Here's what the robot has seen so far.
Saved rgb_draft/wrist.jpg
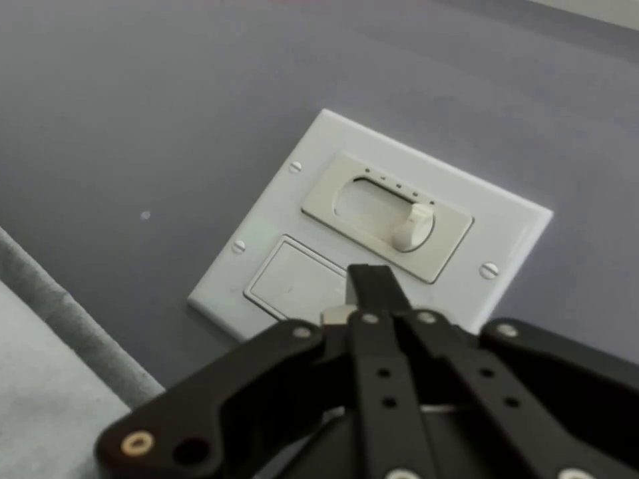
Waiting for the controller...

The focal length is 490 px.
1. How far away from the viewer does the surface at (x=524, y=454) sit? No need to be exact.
Approx. 3 in.
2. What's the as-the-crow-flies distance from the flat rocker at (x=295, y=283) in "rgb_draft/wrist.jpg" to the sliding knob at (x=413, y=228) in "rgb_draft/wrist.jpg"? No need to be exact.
Approx. 2 in.
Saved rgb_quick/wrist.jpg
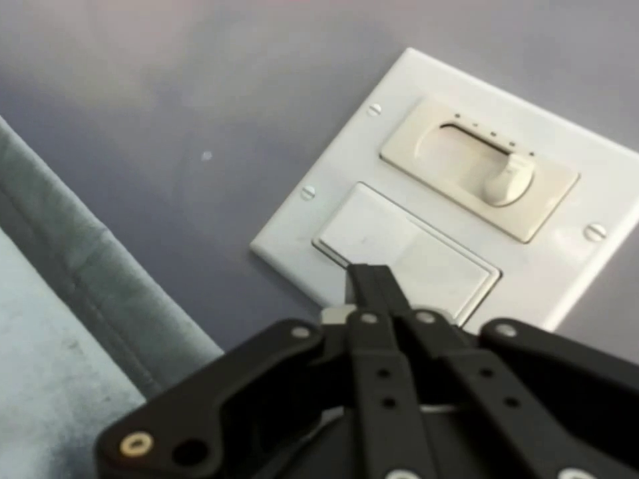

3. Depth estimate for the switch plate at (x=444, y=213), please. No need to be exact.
Approx. 7 in.
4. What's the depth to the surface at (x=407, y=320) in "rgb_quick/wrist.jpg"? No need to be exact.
Approx. 5 in.
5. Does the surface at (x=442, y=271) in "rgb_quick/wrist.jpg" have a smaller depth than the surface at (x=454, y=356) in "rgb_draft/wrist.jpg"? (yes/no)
No.
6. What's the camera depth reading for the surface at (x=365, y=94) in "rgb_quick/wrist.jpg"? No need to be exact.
Approx. 9 in.
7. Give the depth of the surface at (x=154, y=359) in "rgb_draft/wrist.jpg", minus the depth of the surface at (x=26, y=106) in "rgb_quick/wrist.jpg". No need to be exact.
-2 in.
